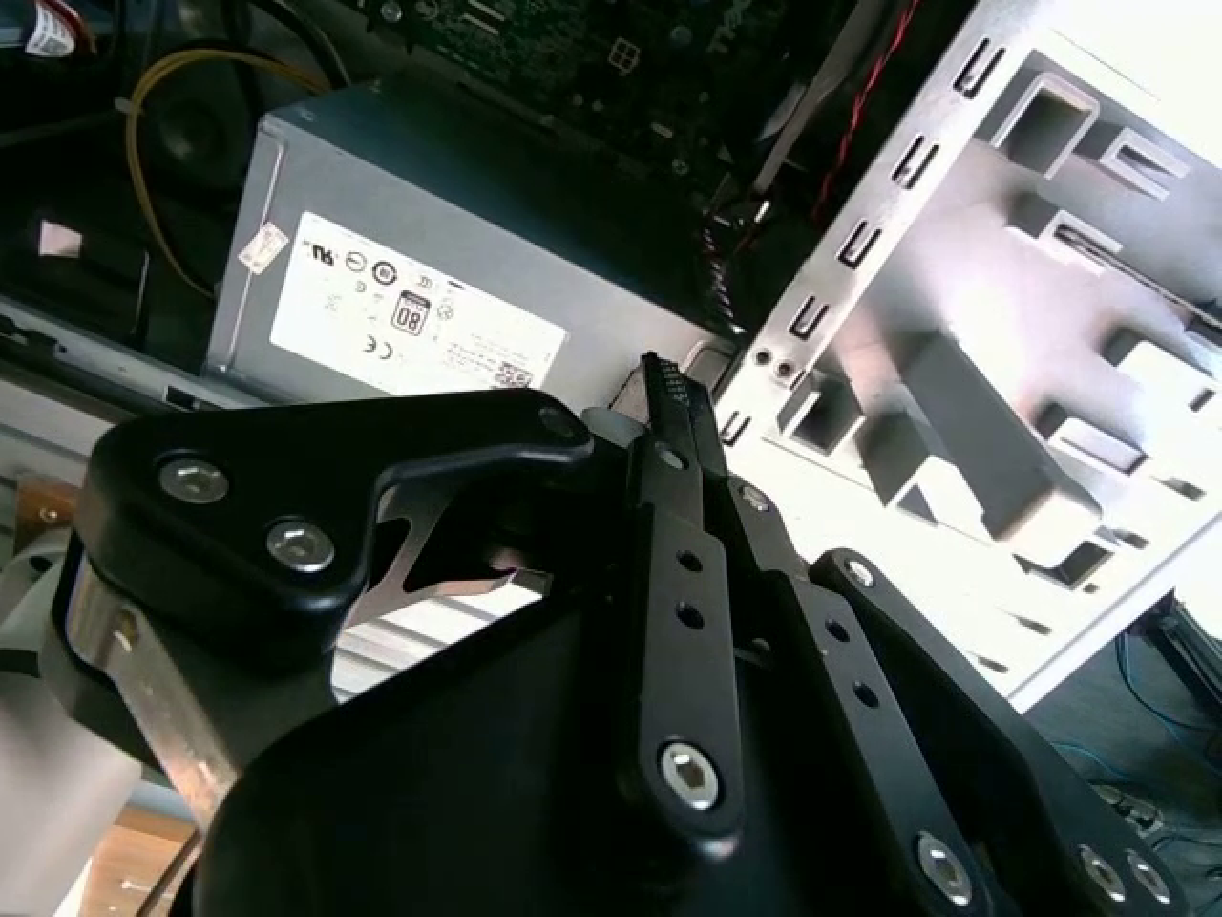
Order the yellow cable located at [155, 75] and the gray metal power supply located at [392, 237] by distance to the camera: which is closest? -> gray metal power supply
